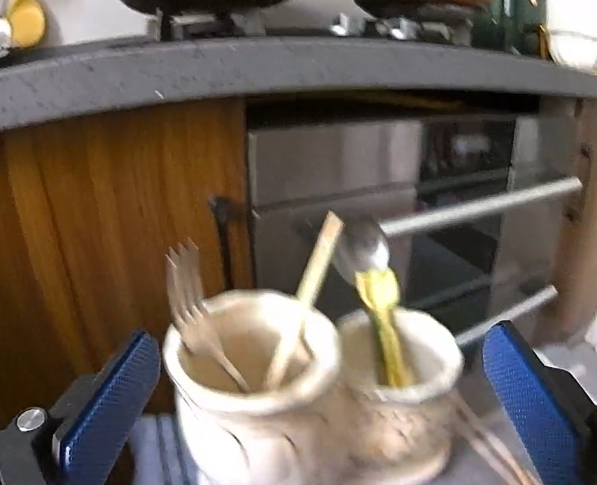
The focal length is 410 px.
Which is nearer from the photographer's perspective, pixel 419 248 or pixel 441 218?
pixel 441 218

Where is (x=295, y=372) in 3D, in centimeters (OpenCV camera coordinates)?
(-0.2, 7.1, 22.0)

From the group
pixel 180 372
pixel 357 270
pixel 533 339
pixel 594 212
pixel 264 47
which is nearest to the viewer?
pixel 180 372

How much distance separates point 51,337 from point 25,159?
0.179 metres

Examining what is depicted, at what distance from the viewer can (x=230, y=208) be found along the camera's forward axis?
38.6 centimetres

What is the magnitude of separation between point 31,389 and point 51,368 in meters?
0.043

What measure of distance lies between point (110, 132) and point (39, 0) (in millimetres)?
630

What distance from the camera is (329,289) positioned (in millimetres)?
482

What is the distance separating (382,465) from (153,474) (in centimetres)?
17.8

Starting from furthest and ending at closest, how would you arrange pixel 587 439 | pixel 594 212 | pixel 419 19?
pixel 594 212 > pixel 419 19 > pixel 587 439

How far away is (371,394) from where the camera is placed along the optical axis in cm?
21.2

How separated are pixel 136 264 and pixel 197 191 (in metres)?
0.090

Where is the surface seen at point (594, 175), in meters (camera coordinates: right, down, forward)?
(0.608, -0.129, 0.683)

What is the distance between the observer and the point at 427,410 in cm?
21.6

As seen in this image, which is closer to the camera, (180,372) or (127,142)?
(180,372)

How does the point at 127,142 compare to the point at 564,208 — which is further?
the point at 564,208

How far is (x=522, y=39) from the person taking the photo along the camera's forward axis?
0.911m

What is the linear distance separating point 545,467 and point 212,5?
1.957ft

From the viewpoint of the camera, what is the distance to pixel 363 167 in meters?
0.431

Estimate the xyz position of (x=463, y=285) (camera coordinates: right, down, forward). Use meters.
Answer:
(0.255, 0.068, 0.601)

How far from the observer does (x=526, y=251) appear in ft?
2.131

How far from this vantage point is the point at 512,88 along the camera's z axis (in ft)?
1.455

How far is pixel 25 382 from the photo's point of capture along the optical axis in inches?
14.11
